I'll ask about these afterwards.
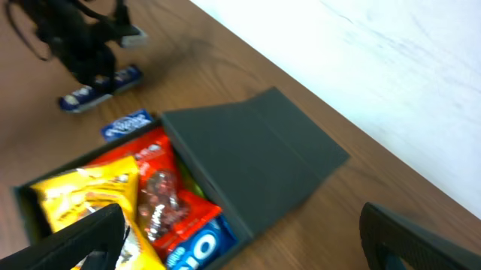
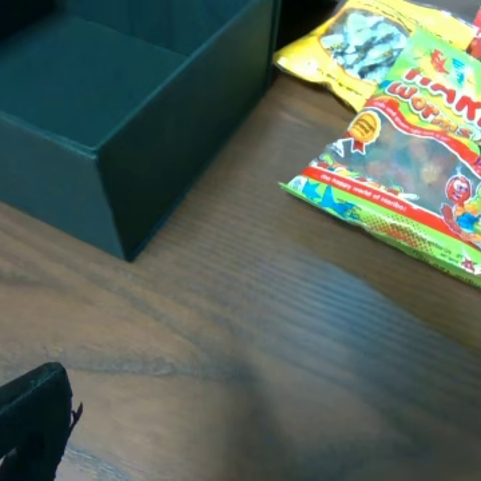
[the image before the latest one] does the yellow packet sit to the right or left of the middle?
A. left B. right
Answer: A
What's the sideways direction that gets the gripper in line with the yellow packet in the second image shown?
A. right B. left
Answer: A
